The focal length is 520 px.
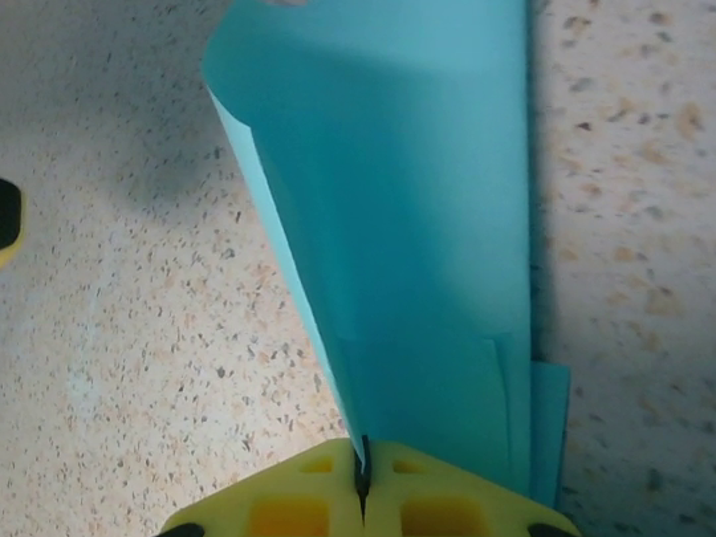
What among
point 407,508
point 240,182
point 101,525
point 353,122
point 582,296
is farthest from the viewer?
point 101,525

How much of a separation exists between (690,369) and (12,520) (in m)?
0.31

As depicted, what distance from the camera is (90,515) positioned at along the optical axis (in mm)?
201

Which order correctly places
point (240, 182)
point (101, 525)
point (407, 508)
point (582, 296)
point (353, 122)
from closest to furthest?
point (407, 508)
point (582, 296)
point (353, 122)
point (240, 182)
point (101, 525)

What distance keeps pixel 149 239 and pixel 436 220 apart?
13.6 centimetres

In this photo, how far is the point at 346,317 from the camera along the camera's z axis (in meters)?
0.12

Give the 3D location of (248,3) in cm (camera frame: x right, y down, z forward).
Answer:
(-3.8, -9.2, 17.9)

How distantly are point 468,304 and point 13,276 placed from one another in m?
0.32

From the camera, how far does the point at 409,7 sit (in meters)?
0.12

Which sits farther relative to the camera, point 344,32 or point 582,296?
point 344,32

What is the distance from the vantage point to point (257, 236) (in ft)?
0.51

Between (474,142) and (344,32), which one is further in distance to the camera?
(344,32)

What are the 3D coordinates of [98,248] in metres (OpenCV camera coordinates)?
(-0.119, -0.009, 0.236)

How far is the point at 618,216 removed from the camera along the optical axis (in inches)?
3.45

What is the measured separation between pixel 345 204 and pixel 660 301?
0.229ft

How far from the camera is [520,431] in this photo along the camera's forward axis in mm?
91

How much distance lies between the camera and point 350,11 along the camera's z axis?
136 millimetres

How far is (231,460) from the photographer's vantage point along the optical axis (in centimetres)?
14.7

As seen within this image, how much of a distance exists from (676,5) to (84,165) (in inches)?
10.40

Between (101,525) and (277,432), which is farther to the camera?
(101,525)

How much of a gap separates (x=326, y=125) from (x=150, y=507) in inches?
5.44

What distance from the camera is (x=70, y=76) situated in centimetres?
30.6

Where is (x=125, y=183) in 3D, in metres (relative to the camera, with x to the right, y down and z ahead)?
(-0.102, -0.037, 0.227)
